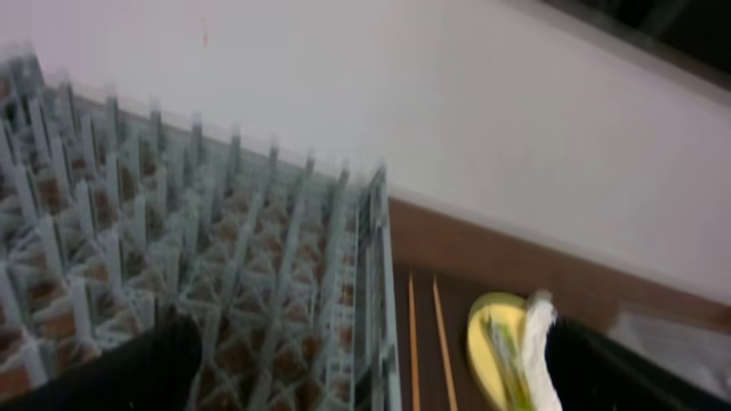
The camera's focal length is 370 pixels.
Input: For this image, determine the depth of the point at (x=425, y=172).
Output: Depth: 26.2 inches.
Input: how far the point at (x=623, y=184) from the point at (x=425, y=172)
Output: Around 14.6 inches, point to point.
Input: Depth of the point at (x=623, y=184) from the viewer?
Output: It's 26.8 inches away.
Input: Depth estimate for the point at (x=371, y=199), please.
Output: About 21.5 inches.
